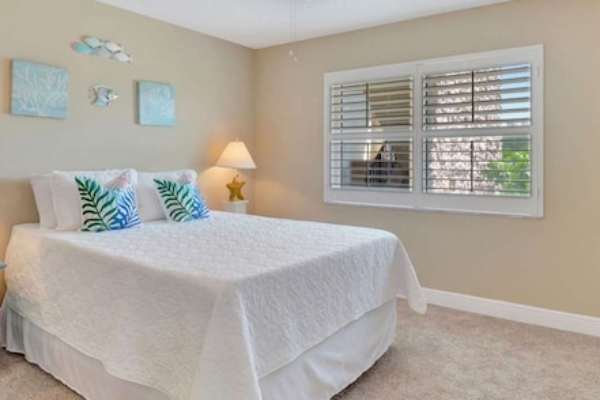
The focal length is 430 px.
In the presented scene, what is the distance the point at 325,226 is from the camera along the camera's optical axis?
2948 mm

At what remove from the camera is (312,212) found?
449 centimetres

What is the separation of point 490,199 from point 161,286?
2.69 m

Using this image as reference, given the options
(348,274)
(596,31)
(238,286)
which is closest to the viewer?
(238,286)

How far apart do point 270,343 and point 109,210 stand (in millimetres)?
1588

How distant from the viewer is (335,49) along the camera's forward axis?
166 inches

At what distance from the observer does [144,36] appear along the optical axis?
3.68 metres

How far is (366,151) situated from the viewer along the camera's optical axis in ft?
13.5

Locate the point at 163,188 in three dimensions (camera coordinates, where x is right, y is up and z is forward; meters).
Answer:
(-1.04, 0.09, 3.25)

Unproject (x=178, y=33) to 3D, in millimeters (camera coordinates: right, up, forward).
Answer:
(-1149, 1586, 3957)

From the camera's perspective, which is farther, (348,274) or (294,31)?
(294,31)

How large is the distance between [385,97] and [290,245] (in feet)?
7.09

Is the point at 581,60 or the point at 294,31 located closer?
the point at 581,60

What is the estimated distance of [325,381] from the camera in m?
2.18

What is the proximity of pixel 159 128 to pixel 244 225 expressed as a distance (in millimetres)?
1516

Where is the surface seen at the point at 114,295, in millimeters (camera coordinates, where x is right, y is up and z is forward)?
(-869, -446, 2038)

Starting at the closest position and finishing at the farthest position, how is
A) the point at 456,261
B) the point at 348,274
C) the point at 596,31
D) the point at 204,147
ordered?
the point at 348,274 < the point at 596,31 < the point at 456,261 < the point at 204,147

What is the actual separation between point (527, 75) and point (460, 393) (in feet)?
7.72

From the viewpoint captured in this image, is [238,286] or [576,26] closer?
[238,286]

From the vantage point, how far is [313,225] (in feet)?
9.84

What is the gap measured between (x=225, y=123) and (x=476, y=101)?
8.18ft

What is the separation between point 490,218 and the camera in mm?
3457

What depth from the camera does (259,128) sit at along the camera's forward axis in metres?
4.85
